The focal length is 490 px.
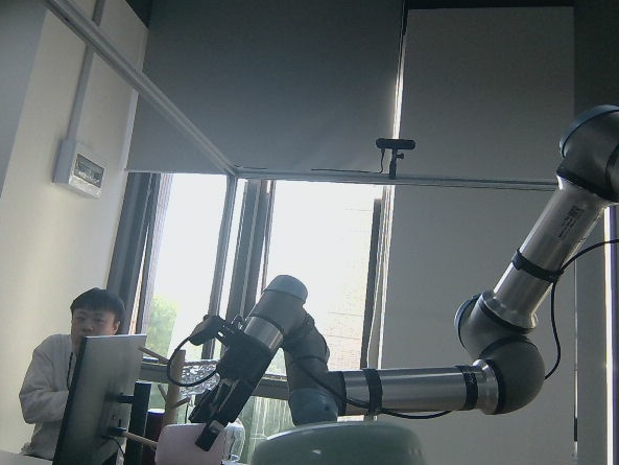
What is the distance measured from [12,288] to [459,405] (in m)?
2.329

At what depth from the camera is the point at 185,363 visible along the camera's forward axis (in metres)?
1.074

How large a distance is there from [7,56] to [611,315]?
2818mm

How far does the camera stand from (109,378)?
1170mm

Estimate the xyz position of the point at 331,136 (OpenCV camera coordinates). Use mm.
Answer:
(130, -570, 2886)

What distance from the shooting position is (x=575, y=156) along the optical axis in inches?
31.16

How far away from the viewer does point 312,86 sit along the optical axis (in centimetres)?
298.1

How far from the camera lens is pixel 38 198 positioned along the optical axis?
252.0 centimetres

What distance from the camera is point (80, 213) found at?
2.868m

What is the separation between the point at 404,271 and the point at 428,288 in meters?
0.157

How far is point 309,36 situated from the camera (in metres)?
3.056

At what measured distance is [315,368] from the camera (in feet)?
2.667

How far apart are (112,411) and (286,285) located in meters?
0.708

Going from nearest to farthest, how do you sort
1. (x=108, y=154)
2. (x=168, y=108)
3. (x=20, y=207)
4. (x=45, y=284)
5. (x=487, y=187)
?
(x=168, y=108) → (x=487, y=187) → (x=20, y=207) → (x=45, y=284) → (x=108, y=154)

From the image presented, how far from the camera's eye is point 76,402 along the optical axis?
100.3 cm

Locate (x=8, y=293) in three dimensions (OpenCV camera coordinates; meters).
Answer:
(-1.470, 0.296, 2.368)

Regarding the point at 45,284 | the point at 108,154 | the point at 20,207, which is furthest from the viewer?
the point at 108,154

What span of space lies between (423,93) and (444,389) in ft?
7.626

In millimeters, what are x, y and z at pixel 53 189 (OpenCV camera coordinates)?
(-1381, -231, 2627)

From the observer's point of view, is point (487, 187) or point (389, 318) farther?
point (389, 318)

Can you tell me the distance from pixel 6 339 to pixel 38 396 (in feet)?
2.441

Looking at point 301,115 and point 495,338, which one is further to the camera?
point 301,115

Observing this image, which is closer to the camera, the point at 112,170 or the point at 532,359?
the point at 532,359
